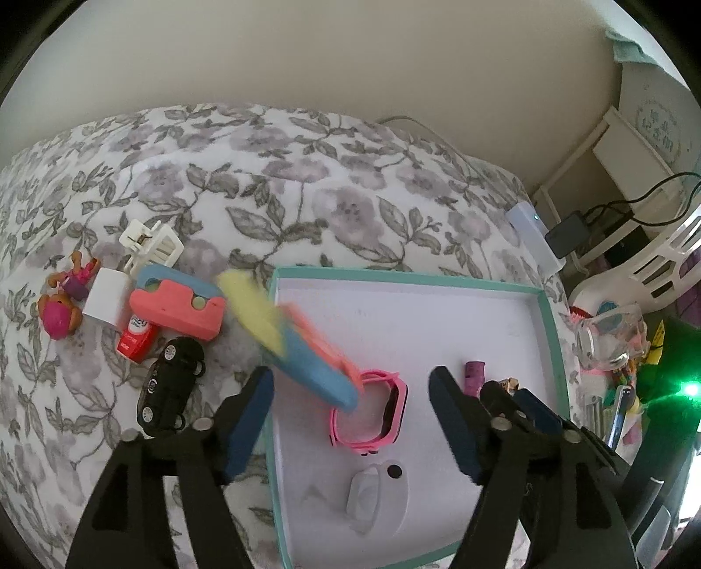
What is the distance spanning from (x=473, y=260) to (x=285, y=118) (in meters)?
0.311

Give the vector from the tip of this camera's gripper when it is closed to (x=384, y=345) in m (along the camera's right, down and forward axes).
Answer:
(0.028, 0.001, 0.080)

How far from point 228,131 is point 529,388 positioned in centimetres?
47.0

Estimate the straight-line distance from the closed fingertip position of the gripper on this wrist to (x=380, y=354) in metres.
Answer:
0.080

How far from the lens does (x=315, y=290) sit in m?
0.212

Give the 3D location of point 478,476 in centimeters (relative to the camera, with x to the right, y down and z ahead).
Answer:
(3.9, 5.3, 6.2)

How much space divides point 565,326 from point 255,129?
19.64 inches

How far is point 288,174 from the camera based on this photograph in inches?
10.25

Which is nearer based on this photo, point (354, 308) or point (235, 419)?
point (235, 419)

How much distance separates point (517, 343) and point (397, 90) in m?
0.396

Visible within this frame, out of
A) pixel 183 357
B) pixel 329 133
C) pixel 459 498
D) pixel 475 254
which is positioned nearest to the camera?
pixel 183 357

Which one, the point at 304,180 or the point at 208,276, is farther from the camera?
the point at 304,180

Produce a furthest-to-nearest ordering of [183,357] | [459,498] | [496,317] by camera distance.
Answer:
[496,317] → [459,498] → [183,357]

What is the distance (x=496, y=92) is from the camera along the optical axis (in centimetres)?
29.4

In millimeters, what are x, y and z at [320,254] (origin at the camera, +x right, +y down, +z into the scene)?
(-25, -40, 232)

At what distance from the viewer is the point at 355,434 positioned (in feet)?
0.583

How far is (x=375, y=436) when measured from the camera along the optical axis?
181mm

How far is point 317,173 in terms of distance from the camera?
0.270 meters

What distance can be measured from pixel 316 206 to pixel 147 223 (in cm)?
17.1

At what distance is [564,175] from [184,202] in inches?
26.10

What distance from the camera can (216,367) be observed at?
6.86 inches

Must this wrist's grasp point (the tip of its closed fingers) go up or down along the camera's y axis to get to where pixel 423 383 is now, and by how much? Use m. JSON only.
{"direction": "down", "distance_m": 0.032}

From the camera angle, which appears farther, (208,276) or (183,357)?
(208,276)

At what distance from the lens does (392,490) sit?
129 millimetres

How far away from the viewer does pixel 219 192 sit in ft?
0.758

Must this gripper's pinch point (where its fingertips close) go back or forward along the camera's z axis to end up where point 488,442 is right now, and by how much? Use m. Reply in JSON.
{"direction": "back", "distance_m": 0.060}

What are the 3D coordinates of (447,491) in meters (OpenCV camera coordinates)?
(0.082, 0.158, 0.172)
